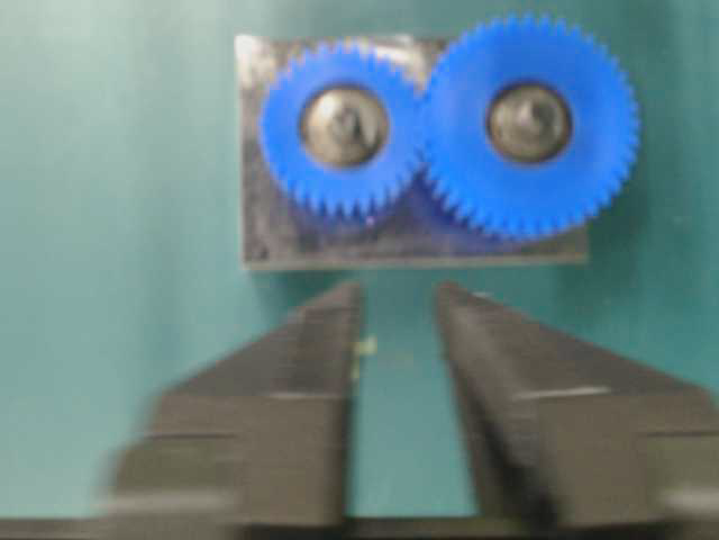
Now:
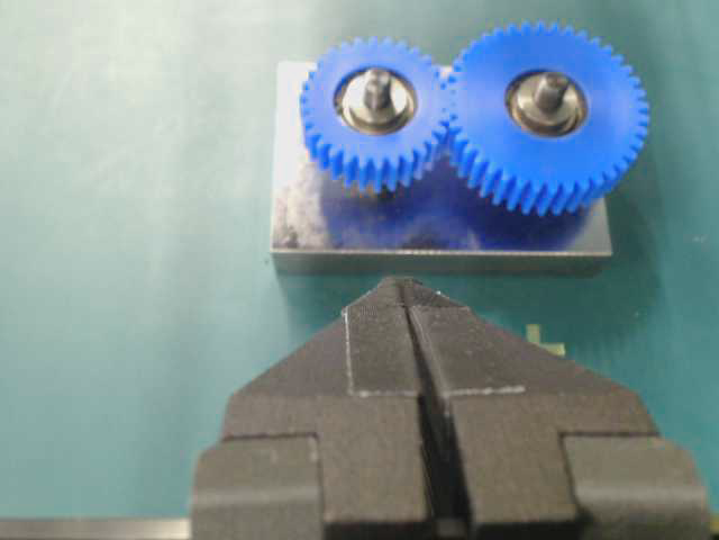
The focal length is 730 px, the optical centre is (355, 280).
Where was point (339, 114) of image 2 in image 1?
[305, 141]
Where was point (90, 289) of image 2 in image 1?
[62, 294]
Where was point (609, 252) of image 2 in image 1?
[586, 256]
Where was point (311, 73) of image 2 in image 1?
[272, 90]
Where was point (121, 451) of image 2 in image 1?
[115, 456]
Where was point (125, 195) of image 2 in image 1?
[84, 186]
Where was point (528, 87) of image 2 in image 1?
[509, 110]
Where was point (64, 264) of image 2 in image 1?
[32, 268]
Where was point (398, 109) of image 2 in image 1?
[368, 141]
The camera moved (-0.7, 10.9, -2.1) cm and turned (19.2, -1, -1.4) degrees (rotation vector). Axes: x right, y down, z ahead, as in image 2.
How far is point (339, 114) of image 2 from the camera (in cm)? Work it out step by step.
Same point in image 1: (305, 141)
Lens distortion: small
Without the rotation = (305, 141) rotated by (-19.2, 1, 1.4) degrees = (319, 387)
Disparity in y = 387 - 114 = 273 px
Pixels from centre = 387 - 280 = 107 px
Depth = (focal length · move down - pixels from centre · move ahead) / disparity = (730 · 10.9 - 107 · (-2.1)) / 273 = (7957 - (-224.7)) / 273 = 8181.7 / 273 = 30.0 cm
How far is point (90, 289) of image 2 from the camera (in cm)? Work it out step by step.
Same point in image 1: (62, 294)
Lens distortion: small
Without the rotation = (62, 294) rotated by (-19.2, 1, 1.4) degrees = (55, 541)
Disparity in y = 541 - 289 = 252 px
Pixels from centre = 541 - 280 = 261 px
Depth = (focal length · move down - pixels from centre · move ahead) / disparity = (730 · 10.9 - 261 · (-2.1)) / 252 = (7957 - (-548.1)) / 252 = 8505.1 / 252 = 33.8 cm
